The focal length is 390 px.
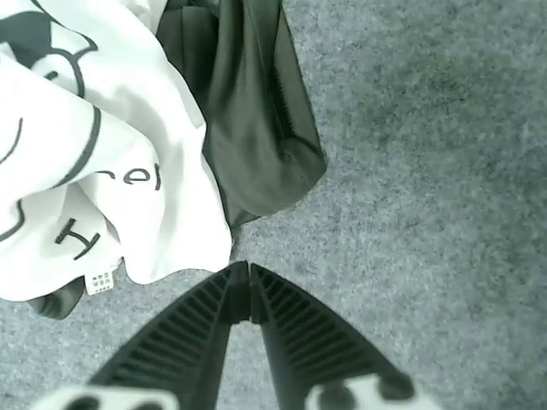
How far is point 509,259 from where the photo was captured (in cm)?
18.9

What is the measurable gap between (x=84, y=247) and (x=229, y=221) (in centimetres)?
6.3

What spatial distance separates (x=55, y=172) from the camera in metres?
0.121

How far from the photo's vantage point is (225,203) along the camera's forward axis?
18.1 centimetres

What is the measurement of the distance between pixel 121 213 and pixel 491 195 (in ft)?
0.541

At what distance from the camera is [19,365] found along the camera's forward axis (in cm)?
22.7

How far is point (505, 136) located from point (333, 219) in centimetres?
8.5

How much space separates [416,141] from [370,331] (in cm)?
9.8

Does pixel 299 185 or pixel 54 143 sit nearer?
pixel 54 143

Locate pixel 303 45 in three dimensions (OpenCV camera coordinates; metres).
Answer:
(0.017, -0.068, 0.170)

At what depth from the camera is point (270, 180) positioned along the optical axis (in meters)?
0.170

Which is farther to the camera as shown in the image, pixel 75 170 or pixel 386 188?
pixel 386 188

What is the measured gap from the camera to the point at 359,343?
0.091m

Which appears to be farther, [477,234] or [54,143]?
[477,234]

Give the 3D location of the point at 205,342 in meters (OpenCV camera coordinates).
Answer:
(-0.015, 0.034, 0.094)

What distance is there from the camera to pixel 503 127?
0.175 m

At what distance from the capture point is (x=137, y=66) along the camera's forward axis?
0.136m

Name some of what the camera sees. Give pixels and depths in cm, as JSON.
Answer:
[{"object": "dark shirt", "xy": [256, 110], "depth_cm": 16.6}, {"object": "crumpled white shirt", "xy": [85, 172], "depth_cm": 12.9}]
